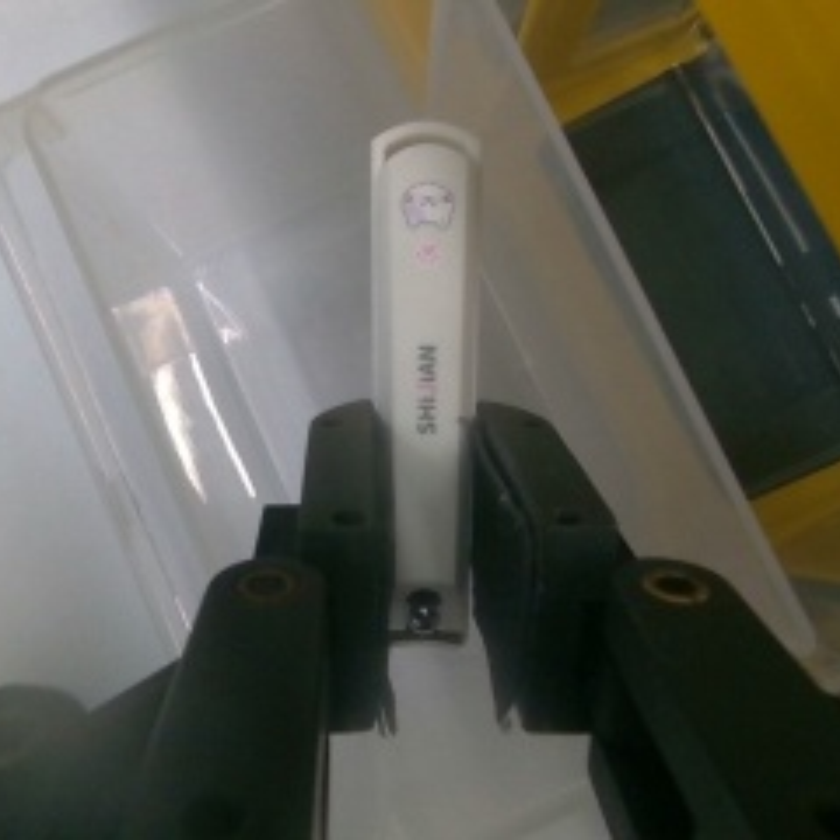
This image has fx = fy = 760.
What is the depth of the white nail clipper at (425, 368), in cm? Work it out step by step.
Real size: about 6.0 cm
Edge pixels: (425, 124), (425, 638)
Apparent size = 638 - 124 = 514 px
Distance from the camera = focal length * real size / apparent size = 760 * 6.0 / 514 = 8.9 cm
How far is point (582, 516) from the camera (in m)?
0.075
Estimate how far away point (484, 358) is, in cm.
20.1
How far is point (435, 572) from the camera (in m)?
0.089
